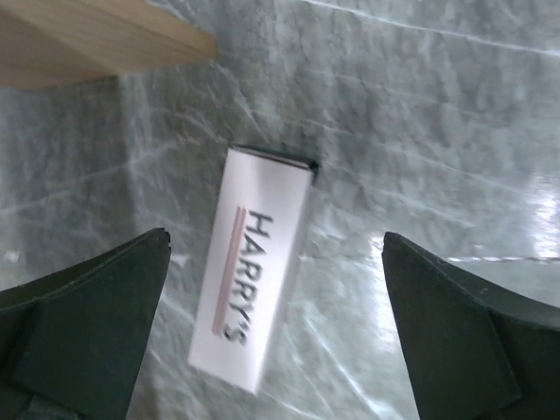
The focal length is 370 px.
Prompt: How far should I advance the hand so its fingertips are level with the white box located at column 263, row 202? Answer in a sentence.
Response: In the gripper's forward direction, the gap from the tips to the white box located at column 263, row 202 measures 6.5 centimeters.

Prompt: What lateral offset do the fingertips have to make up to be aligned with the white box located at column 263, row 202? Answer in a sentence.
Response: To line the gripper up with the white box located at column 263, row 202, it needs to move 1.2 centimeters left.

